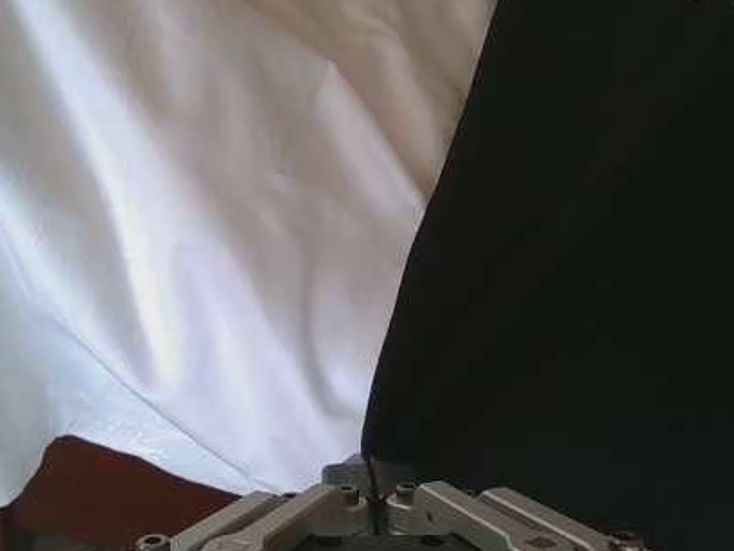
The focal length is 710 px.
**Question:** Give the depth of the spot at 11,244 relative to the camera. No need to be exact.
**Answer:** That's 26 centimeters.

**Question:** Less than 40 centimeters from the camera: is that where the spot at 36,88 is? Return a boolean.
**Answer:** True

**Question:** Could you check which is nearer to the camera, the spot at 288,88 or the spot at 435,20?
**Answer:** The spot at 288,88, by the look of it.

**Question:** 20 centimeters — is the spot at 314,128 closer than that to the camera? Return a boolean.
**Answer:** False

